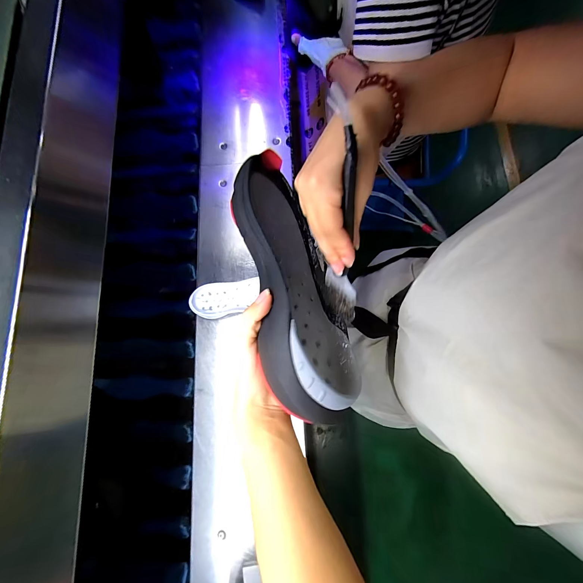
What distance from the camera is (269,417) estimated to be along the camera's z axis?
250 mm

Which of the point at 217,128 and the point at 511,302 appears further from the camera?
the point at 217,128

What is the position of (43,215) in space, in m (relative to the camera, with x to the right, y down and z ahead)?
(-0.420, -0.130, 0.484)

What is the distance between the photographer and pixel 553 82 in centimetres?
22.9

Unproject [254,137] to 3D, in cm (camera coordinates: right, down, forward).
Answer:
(-9.4, -39.2, 72.8)

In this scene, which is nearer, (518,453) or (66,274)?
(518,453)

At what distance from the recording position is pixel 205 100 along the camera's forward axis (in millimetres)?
733

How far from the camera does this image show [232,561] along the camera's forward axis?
551 mm

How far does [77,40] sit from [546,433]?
3.022ft

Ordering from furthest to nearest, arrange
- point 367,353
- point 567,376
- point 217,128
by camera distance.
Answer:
point 217,128
point 367,353
point 567,376

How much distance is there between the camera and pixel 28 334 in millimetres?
522

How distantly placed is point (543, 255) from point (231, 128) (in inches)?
29.71

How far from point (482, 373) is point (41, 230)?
0.66m

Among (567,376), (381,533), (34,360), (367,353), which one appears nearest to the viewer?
(567,376)

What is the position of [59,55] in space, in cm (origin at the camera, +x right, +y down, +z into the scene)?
(-46.4, -47.2, 57.0)

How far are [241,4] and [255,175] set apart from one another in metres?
0.76

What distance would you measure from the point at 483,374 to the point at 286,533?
178 mm

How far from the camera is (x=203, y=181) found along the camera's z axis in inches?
27.79

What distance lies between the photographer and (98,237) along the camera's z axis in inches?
21.90

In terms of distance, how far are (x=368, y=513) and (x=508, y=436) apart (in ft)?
4.74

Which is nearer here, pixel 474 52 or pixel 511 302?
pixel 511 302

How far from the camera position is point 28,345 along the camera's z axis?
516 millimetres

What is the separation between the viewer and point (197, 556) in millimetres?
547
